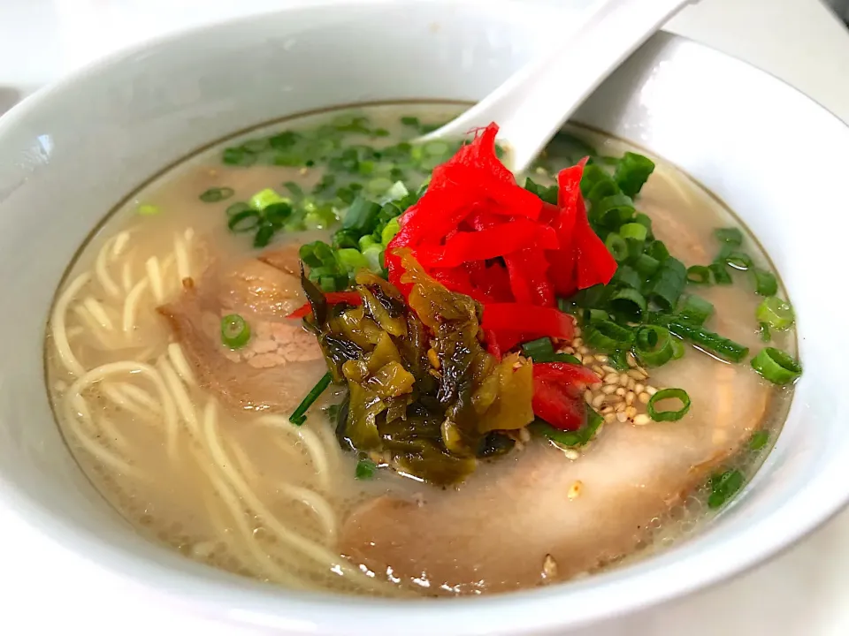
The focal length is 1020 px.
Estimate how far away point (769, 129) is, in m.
0.254
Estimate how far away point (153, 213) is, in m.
0.274
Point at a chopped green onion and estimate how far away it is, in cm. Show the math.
Position in the image: (707, 340)
Edges: (664, 321), (745, 357)
Span in the image = √((745 - 664)² + (357 - 321)²) = 89 px
True span ≈ 2.0 cm
Distance = focal length × true span / span in the image = 1020 × 2.0 / 89 = 22.9 cm
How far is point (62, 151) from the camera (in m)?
0.247
